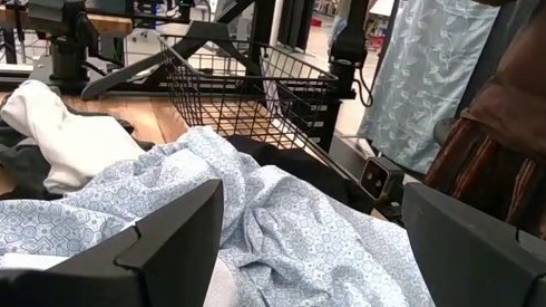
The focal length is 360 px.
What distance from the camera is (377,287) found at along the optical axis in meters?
0.262

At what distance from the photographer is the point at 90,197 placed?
0.246 metres

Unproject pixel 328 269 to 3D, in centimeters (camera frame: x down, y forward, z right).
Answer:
(8.8, 27.5, 4.2)

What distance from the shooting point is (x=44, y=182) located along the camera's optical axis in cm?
40.3

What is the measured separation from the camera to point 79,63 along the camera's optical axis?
0.699m

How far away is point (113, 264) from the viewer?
62 mm

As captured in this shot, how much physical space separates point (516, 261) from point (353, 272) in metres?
0.225

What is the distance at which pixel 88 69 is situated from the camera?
0.761 metres

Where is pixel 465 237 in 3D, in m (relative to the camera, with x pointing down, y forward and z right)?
(0.018, 0.076, 0.041)

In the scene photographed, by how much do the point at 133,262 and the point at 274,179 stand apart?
273 millimetres

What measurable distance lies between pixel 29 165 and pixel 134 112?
0.316m

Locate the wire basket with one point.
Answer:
(250, 84)

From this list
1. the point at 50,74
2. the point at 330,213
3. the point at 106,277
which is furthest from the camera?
the point at 50,74

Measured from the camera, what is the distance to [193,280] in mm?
80

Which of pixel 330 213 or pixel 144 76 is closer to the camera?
pixel 330 213

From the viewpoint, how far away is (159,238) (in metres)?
0.071

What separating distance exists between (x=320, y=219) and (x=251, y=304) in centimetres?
11.8

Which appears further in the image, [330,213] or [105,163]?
[105,163]
